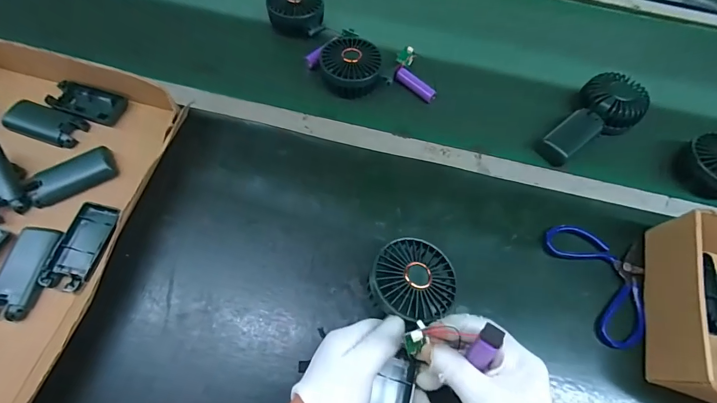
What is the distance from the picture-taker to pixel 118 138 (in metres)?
0.45

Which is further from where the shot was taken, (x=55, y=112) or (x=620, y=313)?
(x=55, y=112)

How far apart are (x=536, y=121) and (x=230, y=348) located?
1.816 ft

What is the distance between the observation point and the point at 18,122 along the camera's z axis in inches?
17.32

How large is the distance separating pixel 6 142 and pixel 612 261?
736 mm

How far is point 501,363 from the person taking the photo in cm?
28.7

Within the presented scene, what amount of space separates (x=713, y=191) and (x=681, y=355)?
0.821 ft

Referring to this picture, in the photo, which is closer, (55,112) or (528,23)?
(55,112)

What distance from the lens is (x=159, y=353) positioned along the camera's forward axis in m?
0.36

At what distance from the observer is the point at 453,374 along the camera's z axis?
0.958ft

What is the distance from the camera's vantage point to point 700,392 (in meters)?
0.32

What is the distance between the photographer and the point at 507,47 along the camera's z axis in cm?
72.4

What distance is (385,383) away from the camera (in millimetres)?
328

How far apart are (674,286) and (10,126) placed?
75.9 centimetres

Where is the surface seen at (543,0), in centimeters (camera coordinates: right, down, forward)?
(34.2, -37.2, 67.2)

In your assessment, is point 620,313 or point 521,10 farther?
point 521,10

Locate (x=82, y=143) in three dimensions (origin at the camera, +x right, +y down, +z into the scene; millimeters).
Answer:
(-340, -71, 449)

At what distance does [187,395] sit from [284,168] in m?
0.26

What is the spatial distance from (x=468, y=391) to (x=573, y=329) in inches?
6.93

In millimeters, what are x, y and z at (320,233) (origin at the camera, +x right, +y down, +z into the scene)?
(-43, 36, 418)

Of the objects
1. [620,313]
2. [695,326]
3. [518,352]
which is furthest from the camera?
[620,313]

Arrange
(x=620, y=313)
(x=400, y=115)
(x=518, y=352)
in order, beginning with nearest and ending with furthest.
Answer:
1. (x=518, y=352)
2. (x=620, y=313)
3. (x=400, y=115)

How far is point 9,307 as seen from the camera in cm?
35.2
